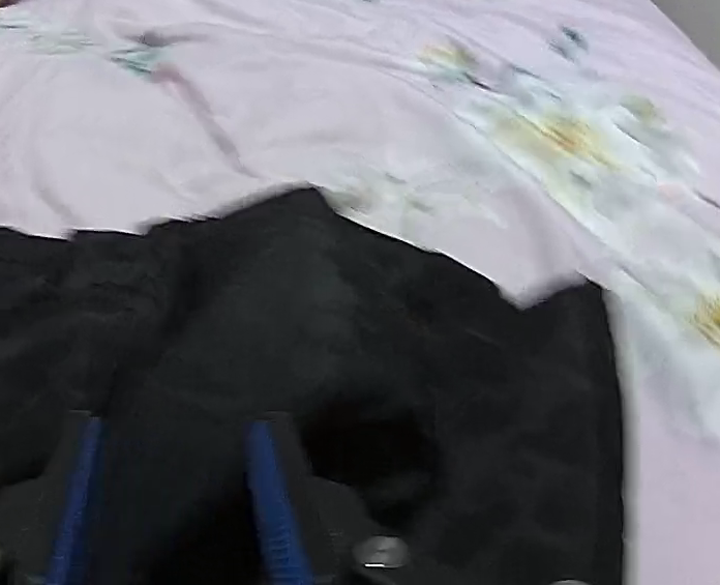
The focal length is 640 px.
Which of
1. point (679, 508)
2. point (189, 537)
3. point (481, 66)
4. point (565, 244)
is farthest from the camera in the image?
point (481, 66)

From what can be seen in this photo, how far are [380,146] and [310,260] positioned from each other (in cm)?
23.6

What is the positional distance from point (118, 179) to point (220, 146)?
0.089m

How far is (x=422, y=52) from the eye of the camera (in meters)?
0.591

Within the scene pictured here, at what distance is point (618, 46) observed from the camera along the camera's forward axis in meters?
0.545

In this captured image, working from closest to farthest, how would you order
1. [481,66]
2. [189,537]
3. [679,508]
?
1. [189,537]
2. [679,508]
3. [481,66]

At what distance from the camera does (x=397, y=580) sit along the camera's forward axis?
7.7 cm

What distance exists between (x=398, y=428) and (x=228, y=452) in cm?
6.1

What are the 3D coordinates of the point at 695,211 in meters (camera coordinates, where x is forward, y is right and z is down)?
(0.383, 0.230, -0.049)

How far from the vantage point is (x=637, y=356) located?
1.069 feet

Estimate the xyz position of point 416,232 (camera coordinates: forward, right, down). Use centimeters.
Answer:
(40.6, 3.7, -3.7)

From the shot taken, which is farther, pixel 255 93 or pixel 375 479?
pixel 255 93

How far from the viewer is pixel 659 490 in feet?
0.919

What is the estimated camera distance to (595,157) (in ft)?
1.428

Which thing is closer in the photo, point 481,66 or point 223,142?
point 223,142

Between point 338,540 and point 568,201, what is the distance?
1.191 ft

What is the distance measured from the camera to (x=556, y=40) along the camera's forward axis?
0.563 metres

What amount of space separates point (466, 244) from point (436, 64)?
249mm

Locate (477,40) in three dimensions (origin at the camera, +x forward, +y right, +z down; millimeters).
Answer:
(589, 127, -240)

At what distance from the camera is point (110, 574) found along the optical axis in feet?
0.556

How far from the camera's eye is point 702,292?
0.335 meters

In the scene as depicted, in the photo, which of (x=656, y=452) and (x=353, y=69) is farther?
(x=353, y=69)

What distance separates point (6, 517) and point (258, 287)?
16.9cm
